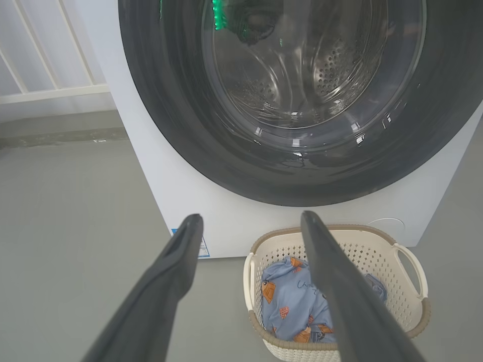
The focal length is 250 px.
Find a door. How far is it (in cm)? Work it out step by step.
Position in the image: (174, 126)
Edge pixels: (143, 103), (481, 103)
Size in the image = 481 - 143 = 338 px
True size ≈ 45.3 cm
Distance from the camera = focal length × true size / size in the image = 250 × 45.3 / 338 = 33.5 cm
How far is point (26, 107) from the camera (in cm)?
119.2
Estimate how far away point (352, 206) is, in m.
0.50
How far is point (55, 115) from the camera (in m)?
1.23
